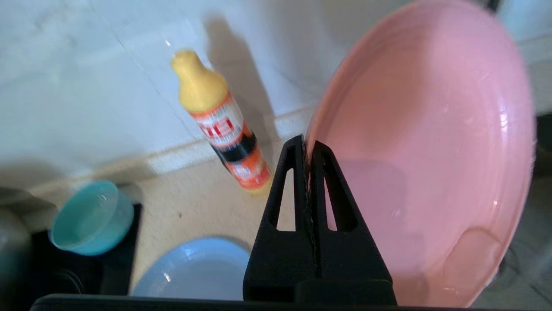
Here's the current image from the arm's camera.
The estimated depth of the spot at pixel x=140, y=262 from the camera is 42.2 cm.
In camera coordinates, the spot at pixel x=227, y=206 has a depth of 43.8 cm.
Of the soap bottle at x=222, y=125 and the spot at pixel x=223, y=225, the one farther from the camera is the spot at pixel x=223, y=225.
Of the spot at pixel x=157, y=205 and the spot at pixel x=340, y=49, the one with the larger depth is the spot at pixel x=157, y=205.
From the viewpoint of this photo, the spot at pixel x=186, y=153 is 49.0 cm away.
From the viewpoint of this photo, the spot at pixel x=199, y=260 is 40.3 cm away.
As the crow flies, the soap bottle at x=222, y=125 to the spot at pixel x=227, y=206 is 16.9 cm.
